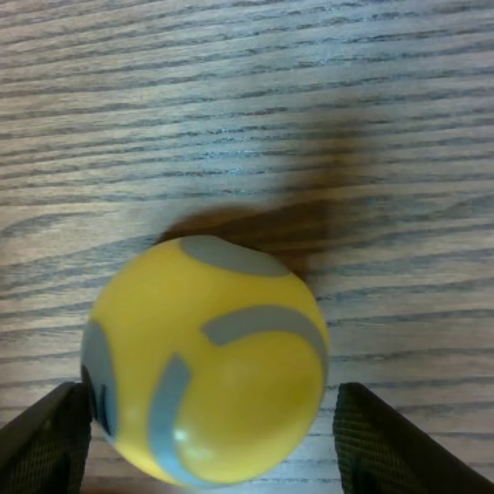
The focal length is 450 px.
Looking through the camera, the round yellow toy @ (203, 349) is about 0.09 m away.
